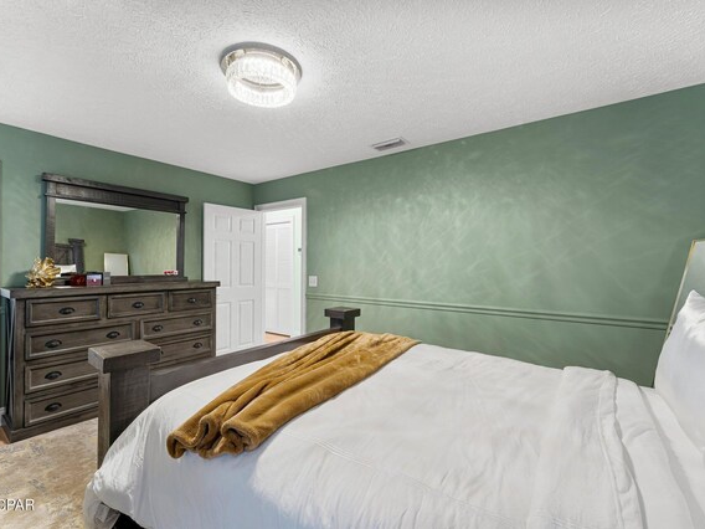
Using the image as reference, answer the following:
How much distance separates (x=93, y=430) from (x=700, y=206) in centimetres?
450

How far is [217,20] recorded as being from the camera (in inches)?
62.4

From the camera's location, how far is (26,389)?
243cm

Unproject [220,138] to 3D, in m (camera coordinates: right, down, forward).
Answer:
(-1.20, -1.14, 3.06)

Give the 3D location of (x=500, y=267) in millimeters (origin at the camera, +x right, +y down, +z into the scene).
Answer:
(1243, 26, 2930)

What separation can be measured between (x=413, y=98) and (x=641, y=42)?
1.20 meters

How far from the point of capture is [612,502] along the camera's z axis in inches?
31.0

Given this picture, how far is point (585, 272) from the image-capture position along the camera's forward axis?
2579mm

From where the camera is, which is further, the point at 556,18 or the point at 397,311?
the point at 397,311

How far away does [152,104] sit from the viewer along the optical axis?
7.86 ft

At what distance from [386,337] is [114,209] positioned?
298cm

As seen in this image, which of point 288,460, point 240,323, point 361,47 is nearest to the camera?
point 288,460

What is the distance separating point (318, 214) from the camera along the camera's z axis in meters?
4.11

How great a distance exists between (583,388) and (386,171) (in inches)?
105

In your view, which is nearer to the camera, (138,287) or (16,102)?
(16,102)

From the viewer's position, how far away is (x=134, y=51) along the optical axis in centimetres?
179

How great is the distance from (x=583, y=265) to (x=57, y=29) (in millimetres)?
3464

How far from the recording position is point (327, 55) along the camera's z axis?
185cm

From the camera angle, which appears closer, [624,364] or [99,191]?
[624,364]

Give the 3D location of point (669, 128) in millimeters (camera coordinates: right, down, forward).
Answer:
(2066, -888, 2307)

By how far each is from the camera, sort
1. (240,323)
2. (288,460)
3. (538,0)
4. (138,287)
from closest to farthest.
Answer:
1. (288,460)
2. (538,0)
3. (138,287)
4. (240,323)

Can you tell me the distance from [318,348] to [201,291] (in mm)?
2258

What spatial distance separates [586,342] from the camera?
8.46 ft
